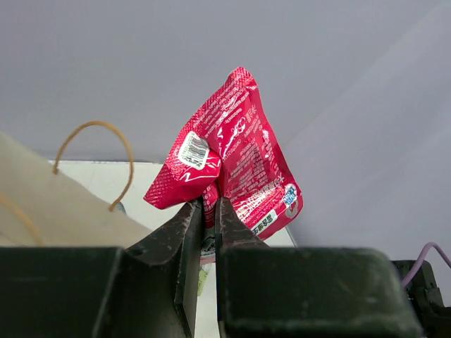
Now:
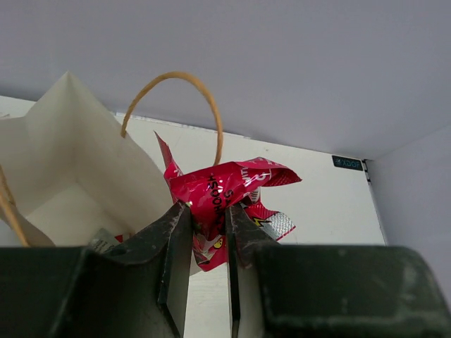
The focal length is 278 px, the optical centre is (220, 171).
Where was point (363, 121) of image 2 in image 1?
hidden
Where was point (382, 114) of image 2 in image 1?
hidden
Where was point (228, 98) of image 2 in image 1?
[132, 132]
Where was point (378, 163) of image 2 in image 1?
hidden
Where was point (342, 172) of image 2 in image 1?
hidden
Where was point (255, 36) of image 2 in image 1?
[143, 81]
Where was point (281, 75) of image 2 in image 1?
[171, 108]
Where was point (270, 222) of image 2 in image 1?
moved
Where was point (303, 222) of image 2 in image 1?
hidden
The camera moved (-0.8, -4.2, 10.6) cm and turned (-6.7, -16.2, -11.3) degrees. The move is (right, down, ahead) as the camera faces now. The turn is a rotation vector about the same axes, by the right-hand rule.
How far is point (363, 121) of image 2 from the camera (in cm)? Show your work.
Match in image 1: hidden, so can't triangulate
Depth by eye ≈ 61.4 cm
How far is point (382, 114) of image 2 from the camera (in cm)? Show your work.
Match in image 1: hidden, so can't triangulate
Depth by eye ≈ 59.2 cm
